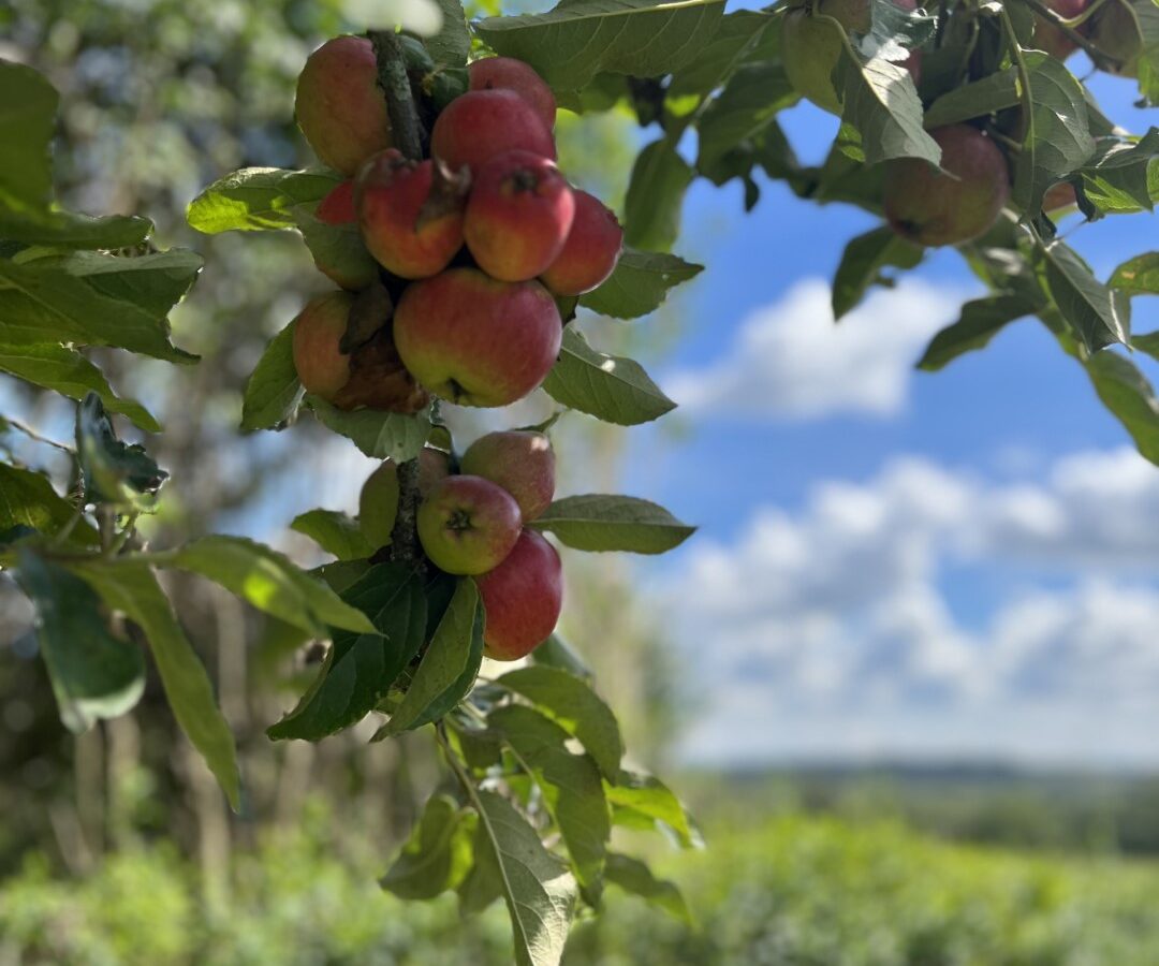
What distance is there between the green leaf at pixel column 171, row 662 and the apple at pixel column 478, row 336? 0.154 metres.
Where along the depth axis is the apple at pixel column 478, row 336, counting from the camera? 0.629 metres.
Need depth of the green leaf at pixel column 171, row 662 from the camera. 0.597 metres.
How much distance separates the camera from the cluster of apple at pixel column 443, row 239? 0.628 metres.
So how far away from us is the spot at pixel column 477, row 200 in this picture? 0.624 metres.
Work out how far the spot at pixel column 393, row 188 is from the camera's viewpoint. 0.623 metres.
What's the distance from my viewpoint to the spot at pixel column 350, row 330? 0.646 metres.
